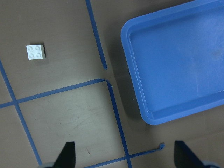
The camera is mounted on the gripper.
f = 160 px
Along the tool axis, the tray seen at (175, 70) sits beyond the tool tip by 10.5 in.
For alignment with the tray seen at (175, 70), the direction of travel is right.
